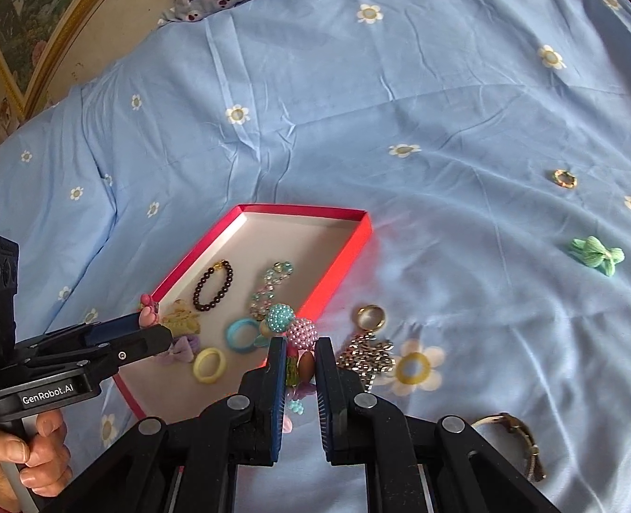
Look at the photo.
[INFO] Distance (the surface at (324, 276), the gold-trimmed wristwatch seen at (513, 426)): 0.185 m
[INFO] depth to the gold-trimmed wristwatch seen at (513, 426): 0.118 m
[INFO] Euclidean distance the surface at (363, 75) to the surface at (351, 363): 0.459 m
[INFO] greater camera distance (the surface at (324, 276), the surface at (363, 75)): the surface at (363, 75)
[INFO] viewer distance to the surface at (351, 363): 0.204 m
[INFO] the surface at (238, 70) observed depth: 0.483 m
